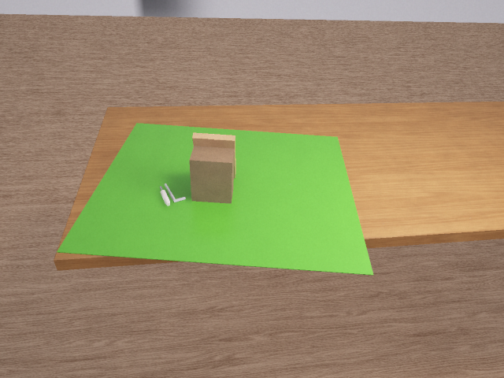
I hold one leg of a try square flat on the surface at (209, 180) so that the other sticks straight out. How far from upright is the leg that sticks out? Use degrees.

90 deg

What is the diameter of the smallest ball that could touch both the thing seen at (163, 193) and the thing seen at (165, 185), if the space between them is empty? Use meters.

0.005 m

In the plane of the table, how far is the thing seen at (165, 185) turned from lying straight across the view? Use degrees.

61 deg

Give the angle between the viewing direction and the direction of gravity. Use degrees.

53 deg

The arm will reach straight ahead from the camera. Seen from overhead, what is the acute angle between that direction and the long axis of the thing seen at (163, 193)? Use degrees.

27 deg

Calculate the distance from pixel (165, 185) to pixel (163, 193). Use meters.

0.031 m

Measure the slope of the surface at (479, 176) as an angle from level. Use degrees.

0 deg

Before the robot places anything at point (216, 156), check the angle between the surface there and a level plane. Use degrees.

0 deg

